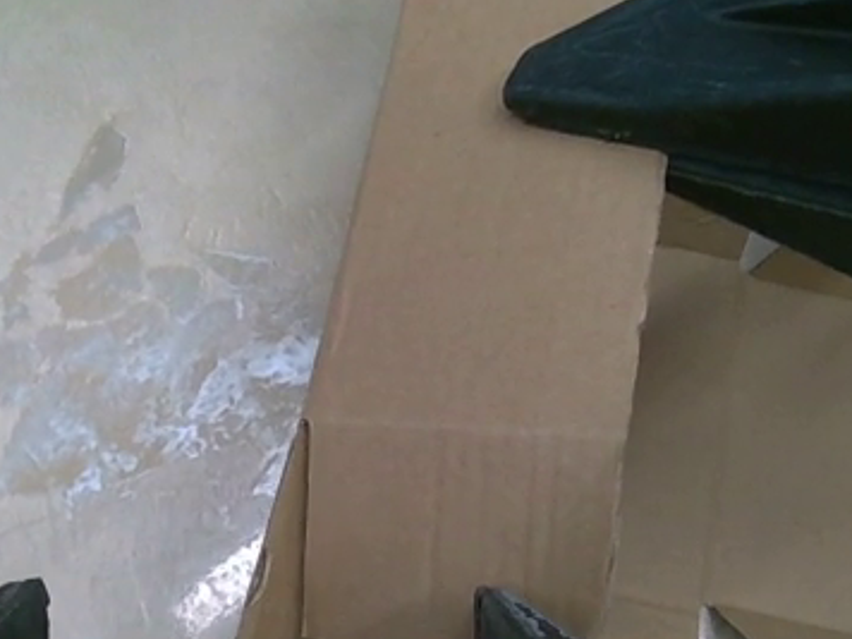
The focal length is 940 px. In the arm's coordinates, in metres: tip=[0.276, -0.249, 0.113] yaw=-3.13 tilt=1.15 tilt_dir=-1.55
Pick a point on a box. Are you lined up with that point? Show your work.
Box: pixel (611, 427)
Going straight down, the gripper lands at: (262, 617)
Error right in the image ≈ 0.055 m
Error up in the image ≈ 0.026 m
Image right, in the arm's axes = (cos(yaw), sin(yaw)) = (cos(-3.13), sin(-3.13)) = (-1.000, -0.012)
Image up, in the arm's axes = (-sin(yaw), cos(yaw)) = (0.012, -1.000)
Move = error right × image right + error up × image up = 0.055 × (-1.000, -0.012) + 0.026 × (0.012, -1.000) = (-0.055, -0.027) m
Target = tip + move = (0.276, -0.249) + (-0.055, -0.027) = (0.221, -0.276) m
Length of the move = √((-0.055)² + (-0.027)²) = 0.061 m
Lined up (within 0.02 m)? 0.061 ≥ 0.02, so no
